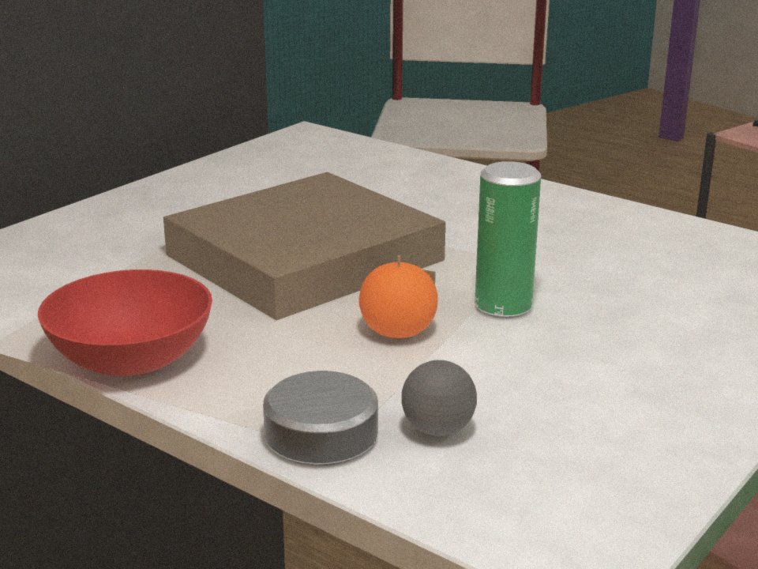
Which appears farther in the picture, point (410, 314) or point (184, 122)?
point (184, 122)

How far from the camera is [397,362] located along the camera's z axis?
969mm

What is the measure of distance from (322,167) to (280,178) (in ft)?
0.212

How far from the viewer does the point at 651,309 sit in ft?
3.485

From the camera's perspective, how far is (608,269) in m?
1.143

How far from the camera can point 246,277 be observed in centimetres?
105.6

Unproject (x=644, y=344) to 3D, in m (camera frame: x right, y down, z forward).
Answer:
(0.231, 0.052, 1.001)

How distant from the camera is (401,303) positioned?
0.970 m

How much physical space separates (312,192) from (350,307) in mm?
196

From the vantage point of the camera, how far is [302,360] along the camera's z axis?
0.971 m

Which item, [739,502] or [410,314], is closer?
[739,502]

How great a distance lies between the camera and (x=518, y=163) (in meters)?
1.024

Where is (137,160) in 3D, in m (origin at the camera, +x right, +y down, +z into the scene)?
(-0.307, -0.158, 1.467)

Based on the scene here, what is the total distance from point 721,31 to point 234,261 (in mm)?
4010

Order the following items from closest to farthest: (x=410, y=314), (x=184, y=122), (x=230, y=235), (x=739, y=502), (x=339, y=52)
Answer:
(x=739, y=502), (x=410, y=314), (x=230, y=235), (x=184, y=122), (x=339, y=52)

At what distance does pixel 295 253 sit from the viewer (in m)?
1.068

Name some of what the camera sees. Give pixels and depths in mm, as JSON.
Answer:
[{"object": "box", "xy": [301, 242], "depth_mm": 1092}, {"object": "can", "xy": [507, 239], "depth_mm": 1007}]

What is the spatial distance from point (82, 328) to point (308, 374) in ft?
0.755
